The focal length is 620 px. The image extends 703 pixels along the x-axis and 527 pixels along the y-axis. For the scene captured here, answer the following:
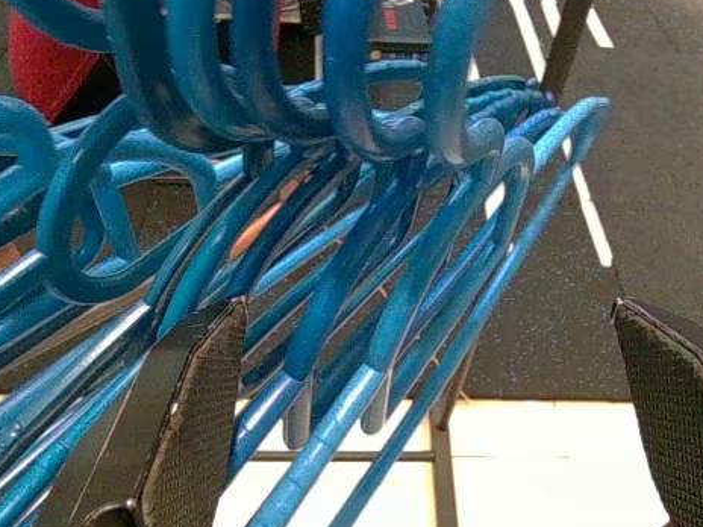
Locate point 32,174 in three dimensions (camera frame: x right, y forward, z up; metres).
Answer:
(-0.063, 0.123, 0.018)

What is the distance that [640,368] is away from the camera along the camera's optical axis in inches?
3.97

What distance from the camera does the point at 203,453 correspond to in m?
0.086

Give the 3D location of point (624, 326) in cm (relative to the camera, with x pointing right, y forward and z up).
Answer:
(4.9, 10.7, -1.1)

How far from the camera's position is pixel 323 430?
129mm

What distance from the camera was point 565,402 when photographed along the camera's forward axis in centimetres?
90.9

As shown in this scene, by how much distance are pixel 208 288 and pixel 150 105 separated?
2.27 inches

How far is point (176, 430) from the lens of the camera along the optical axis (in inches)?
3.07

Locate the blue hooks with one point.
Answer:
(350, 79)

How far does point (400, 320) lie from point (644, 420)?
0.052 metres

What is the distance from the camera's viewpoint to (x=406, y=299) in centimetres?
13.4

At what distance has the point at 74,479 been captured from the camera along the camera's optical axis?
7.3 centimetres

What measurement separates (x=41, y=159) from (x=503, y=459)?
850 millimetres

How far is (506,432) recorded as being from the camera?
88.6 cm
